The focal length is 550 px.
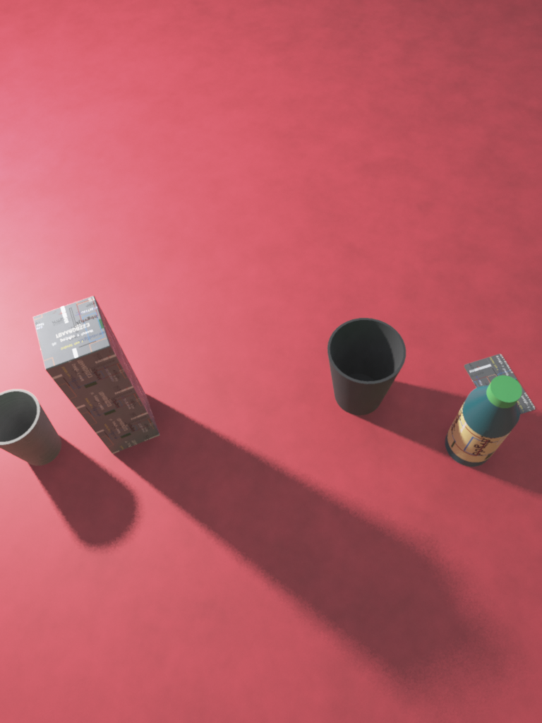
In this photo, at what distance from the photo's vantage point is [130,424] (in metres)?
0.640

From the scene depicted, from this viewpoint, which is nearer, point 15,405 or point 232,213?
point 15,405

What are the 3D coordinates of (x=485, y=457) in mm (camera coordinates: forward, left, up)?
(624, -243, -109)

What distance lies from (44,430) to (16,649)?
0.749ft

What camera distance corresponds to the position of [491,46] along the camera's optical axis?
108.6 cm

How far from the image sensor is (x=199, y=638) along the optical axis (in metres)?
0.569

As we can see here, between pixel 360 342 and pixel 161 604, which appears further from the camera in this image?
pixel 360 342

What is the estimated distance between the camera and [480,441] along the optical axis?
58.8 cm

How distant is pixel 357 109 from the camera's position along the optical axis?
1004 millimetres

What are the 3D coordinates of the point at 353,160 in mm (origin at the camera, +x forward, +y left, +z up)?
(934, -141, 341)

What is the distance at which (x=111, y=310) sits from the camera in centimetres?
79.4

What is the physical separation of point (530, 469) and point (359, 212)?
1.504ft

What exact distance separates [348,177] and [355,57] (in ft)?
1.137

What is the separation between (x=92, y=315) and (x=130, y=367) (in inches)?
4.72

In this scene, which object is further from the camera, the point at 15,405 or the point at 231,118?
the point at 231,118

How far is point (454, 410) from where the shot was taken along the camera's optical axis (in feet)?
2.255

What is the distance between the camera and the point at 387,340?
0.644 meters
